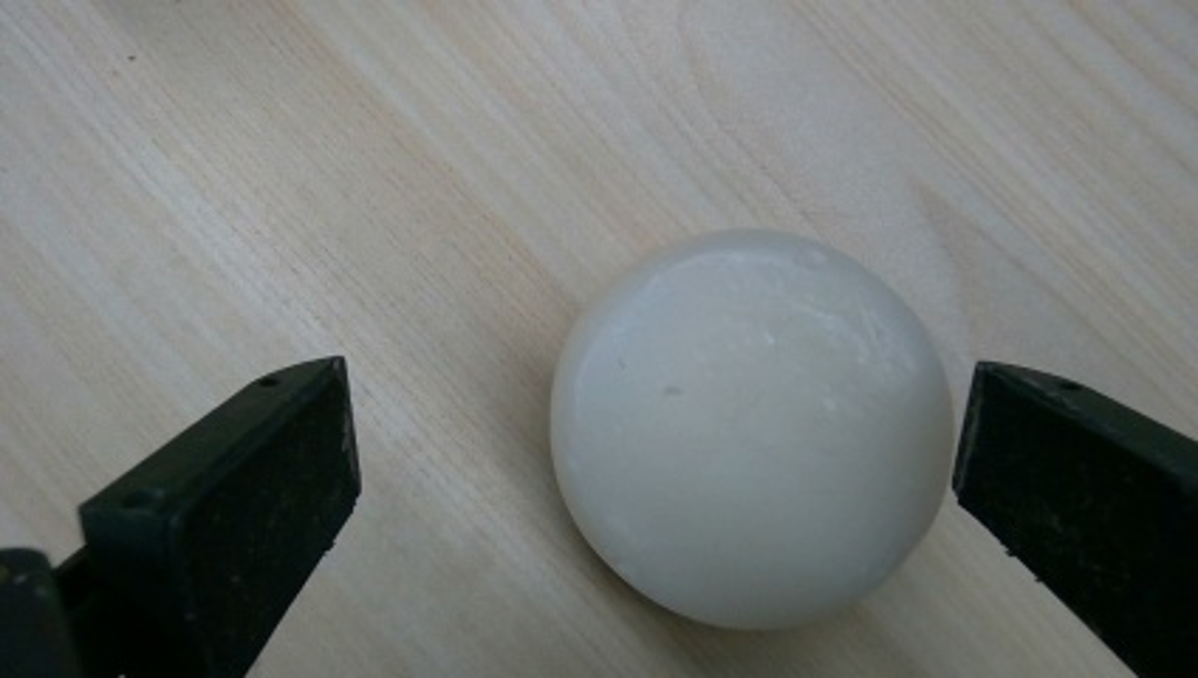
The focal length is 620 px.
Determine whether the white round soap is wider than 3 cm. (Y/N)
Y.

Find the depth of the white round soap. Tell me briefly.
I'd say 9.3 cm.

